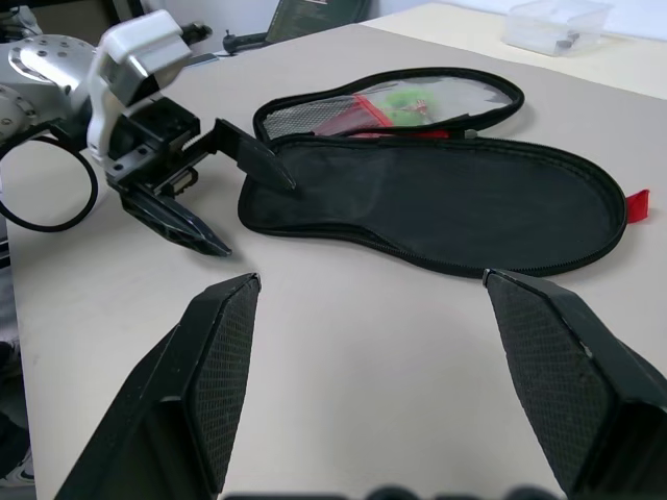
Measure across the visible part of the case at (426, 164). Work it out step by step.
True size ~ 30.2 cm
Opposite edges: (256, 134), (624, 201)
Size in the image = sqrt((624 - 256)**2 + (201 - 134)**2) = 374 px
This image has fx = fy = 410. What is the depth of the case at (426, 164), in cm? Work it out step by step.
Depth = focal length * true size / size in the image = 410 * 30.2 / 374 = 33.1 cm
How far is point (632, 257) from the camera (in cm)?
23.9
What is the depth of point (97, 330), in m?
0.248
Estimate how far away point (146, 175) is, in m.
0.263
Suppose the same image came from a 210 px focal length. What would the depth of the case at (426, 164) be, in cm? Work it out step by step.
Depth = focal length * true size / size in the image = 210 * 30.2 / 374 = 17.0 cm
